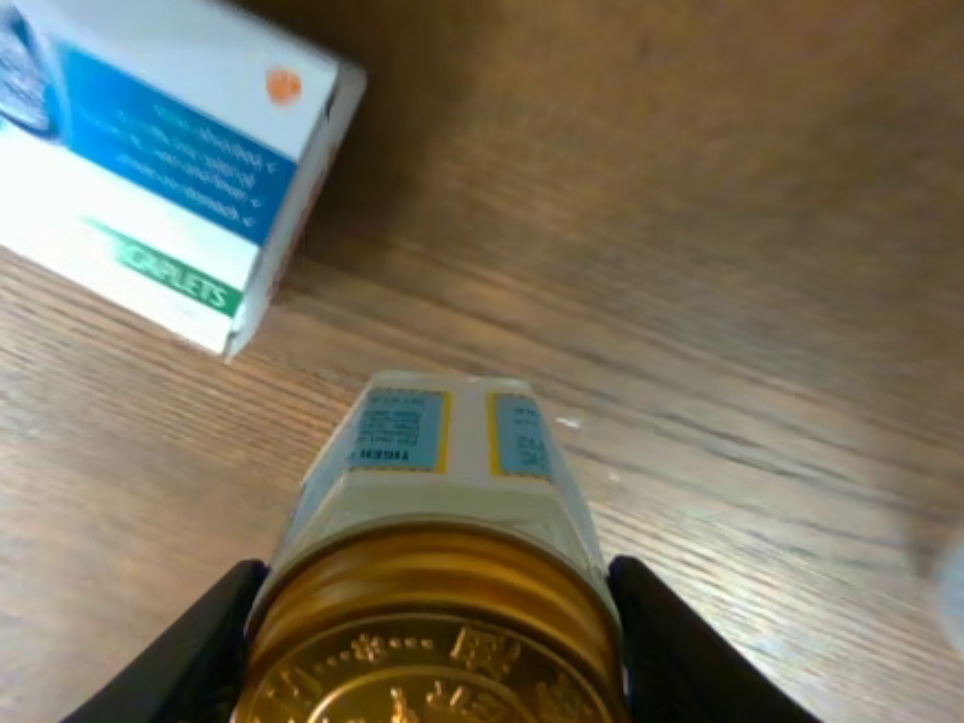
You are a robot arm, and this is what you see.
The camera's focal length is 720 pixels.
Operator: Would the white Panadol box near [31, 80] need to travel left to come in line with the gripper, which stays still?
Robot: No.
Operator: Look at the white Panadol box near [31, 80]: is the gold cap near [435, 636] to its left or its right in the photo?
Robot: right
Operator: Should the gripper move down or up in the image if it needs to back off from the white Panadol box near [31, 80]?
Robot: down
